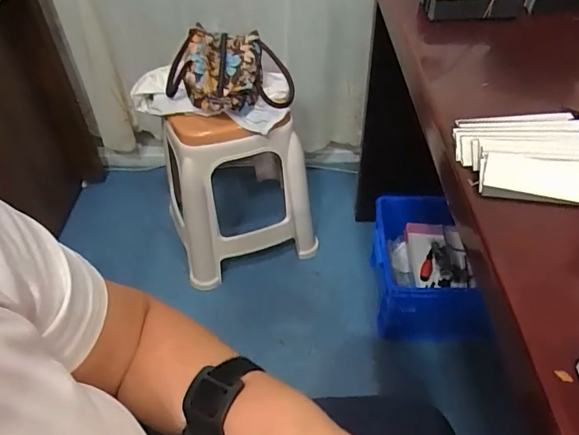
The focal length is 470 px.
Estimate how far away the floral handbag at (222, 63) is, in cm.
103.2
